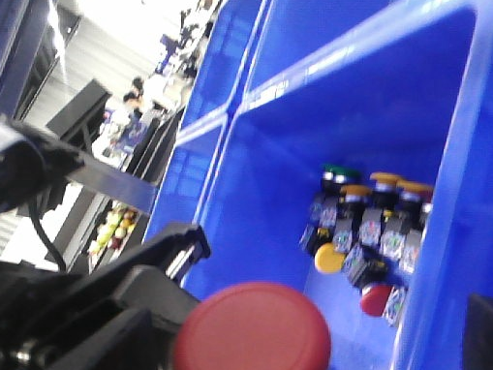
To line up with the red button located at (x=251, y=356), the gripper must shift left.
